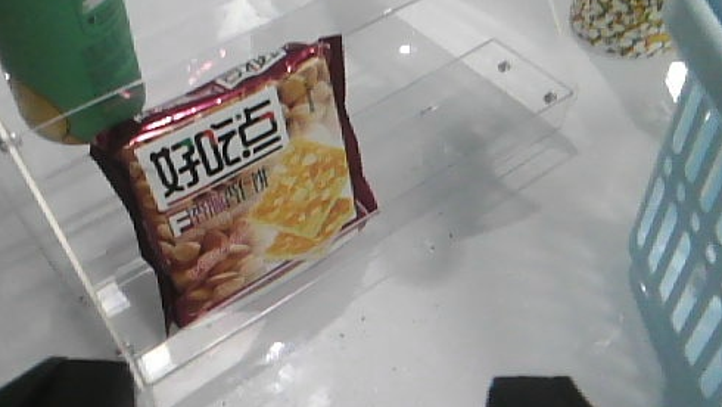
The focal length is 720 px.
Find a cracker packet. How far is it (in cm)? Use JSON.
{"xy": [237, 180], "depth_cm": 37.8}
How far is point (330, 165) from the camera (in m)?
0.413
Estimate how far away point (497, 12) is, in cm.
62.2
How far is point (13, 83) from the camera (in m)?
0.353
